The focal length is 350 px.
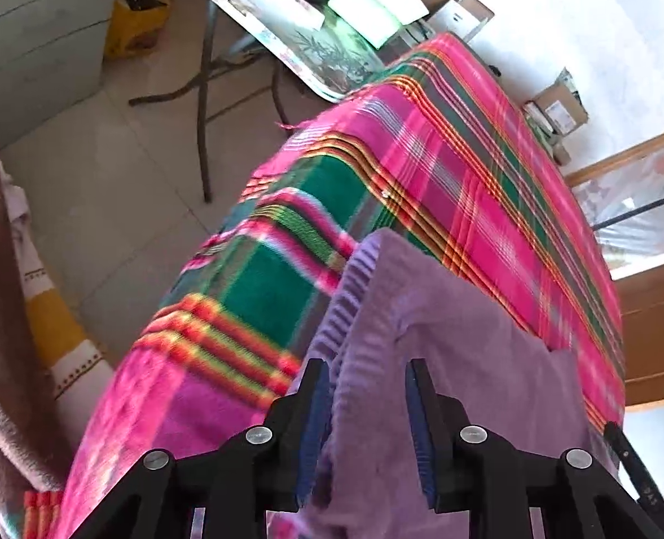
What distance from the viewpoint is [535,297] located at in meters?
0.321

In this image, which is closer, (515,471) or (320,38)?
(515,471)

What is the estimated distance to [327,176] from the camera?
198mm

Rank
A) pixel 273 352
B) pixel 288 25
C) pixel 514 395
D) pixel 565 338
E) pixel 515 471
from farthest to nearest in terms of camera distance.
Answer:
pixel 288 25 > pixel 565 338 > pixel 514 395 > pixel 273 352 > pixel 515 471

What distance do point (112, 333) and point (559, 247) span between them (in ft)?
2.893

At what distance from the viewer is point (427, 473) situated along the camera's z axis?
7.4 centimetres

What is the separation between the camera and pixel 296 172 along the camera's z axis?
0.200m

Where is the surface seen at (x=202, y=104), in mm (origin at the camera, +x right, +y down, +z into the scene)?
(-322, -399, 736)

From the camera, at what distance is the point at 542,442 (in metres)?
0.236

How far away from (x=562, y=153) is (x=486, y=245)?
117.0cm

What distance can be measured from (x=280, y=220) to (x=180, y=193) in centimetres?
79.3

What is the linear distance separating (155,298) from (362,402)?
743mm

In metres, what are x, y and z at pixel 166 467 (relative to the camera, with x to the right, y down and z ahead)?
(-0.041, 0.046, 0.066)

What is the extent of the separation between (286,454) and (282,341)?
8.2 centimetres

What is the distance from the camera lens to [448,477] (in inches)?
2.66

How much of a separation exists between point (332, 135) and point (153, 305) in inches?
27.15

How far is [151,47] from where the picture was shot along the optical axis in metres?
0.844

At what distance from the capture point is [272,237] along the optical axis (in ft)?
0.549

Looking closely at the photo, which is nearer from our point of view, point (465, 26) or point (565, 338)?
point (565, 338)

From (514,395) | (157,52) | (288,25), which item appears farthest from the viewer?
(157,52)

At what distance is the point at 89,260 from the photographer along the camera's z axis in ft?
2.214

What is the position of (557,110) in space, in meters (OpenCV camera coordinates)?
(0.862, -0.639, 1.045)

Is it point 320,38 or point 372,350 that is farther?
point 320,38
